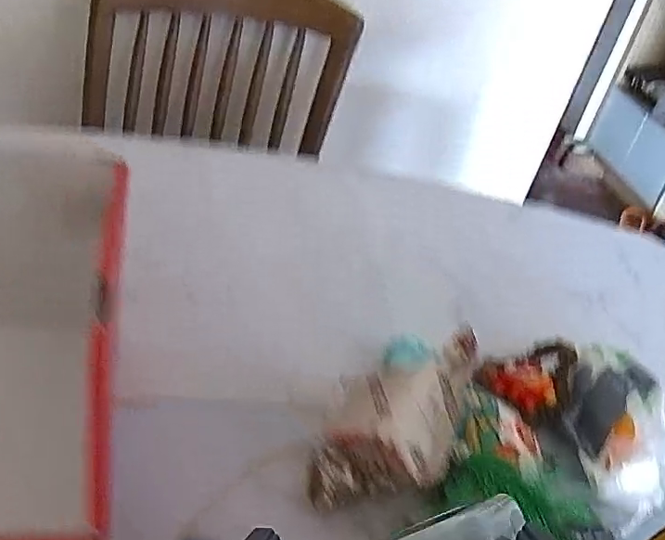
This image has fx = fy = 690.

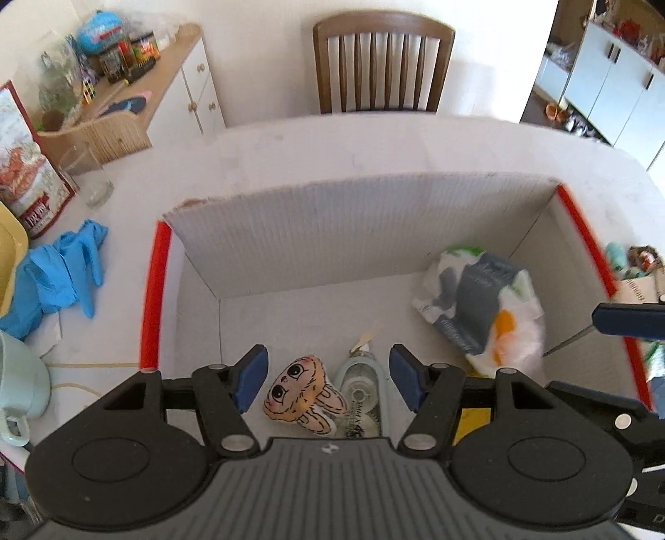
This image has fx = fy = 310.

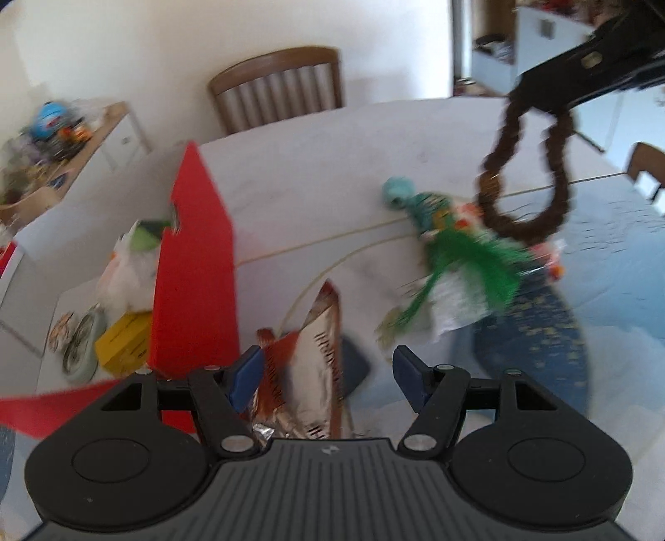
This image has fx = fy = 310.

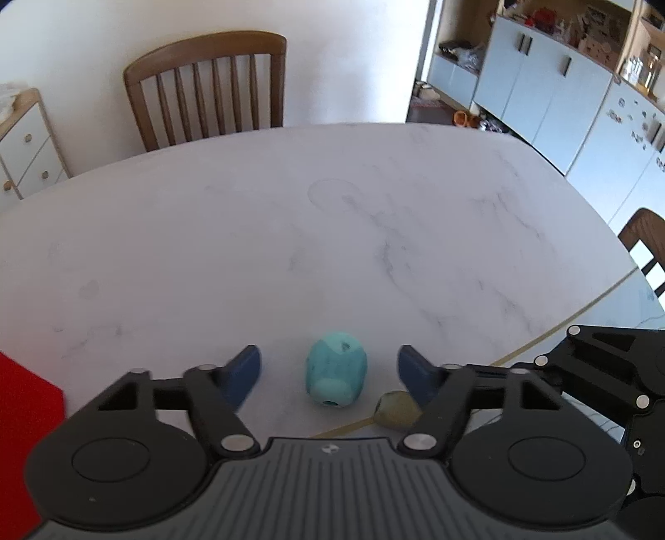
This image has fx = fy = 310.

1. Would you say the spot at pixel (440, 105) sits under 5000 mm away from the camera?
yes
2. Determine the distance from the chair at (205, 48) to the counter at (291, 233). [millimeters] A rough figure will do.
771 mm
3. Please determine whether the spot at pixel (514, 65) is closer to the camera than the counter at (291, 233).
no
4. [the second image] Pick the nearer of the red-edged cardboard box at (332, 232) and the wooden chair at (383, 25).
the red-edged cardboard box
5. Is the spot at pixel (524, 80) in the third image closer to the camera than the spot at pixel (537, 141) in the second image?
yes
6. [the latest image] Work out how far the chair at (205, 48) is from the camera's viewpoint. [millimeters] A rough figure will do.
624 mm
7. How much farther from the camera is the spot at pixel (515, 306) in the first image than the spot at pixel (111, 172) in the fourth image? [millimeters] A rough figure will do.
260 mm
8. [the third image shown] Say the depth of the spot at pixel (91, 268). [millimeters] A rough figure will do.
300 mm
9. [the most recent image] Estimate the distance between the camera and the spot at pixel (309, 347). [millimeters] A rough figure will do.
176 mm
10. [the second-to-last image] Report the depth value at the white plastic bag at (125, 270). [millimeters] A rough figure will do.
197 mm
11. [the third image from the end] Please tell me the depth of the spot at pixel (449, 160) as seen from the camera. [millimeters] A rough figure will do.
348 mm
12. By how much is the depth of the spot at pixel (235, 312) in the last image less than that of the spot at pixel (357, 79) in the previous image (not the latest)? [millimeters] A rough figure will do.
859 mm
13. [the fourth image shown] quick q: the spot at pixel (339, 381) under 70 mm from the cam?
no
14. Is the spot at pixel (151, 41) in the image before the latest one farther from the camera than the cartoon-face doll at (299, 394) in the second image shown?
yes
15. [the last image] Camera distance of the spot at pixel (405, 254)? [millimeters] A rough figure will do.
221 mm
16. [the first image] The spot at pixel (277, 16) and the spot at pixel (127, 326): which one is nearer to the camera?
the spot at pixel (127, 326)
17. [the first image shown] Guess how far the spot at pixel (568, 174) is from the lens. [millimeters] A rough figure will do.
2959 mm
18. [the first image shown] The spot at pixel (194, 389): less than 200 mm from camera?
no
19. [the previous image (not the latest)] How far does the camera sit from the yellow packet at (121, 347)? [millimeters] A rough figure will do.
205 mm
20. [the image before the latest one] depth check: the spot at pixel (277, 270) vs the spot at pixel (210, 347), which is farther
the spot at pixel (277, 270)
